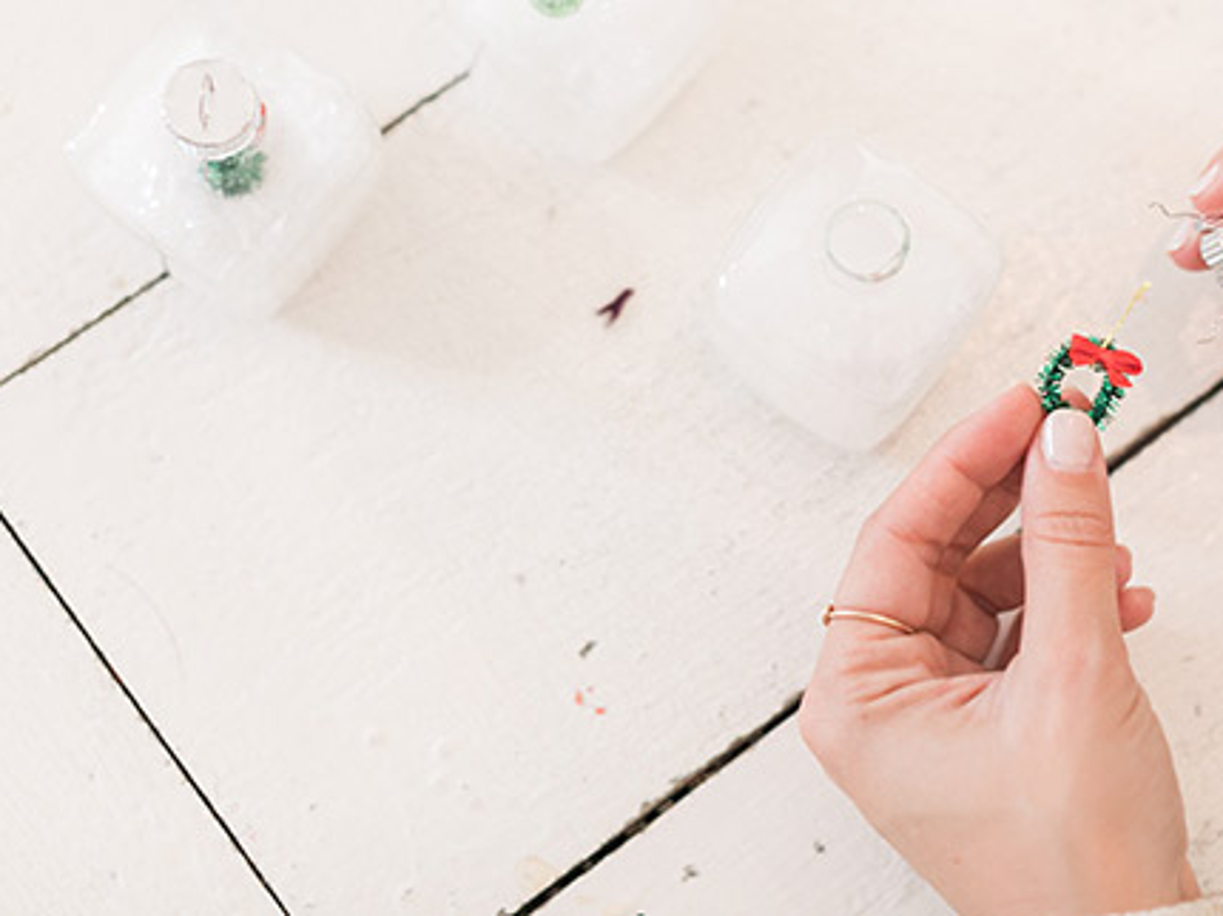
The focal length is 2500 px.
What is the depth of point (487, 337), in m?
0.614
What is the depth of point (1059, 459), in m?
0.543
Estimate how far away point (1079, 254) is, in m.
0.628
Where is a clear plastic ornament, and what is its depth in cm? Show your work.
Location: (231, 163)
Edge pixels: (109, 95), (345, 226)
Span in the image = √((345 - 109)² + (226 - 95)²) = 270 px
Real span ≈ 6.3 cm
Depth = focal length × real span / span in the image = 2500 × 6.3 / 270 = 58.3 cm
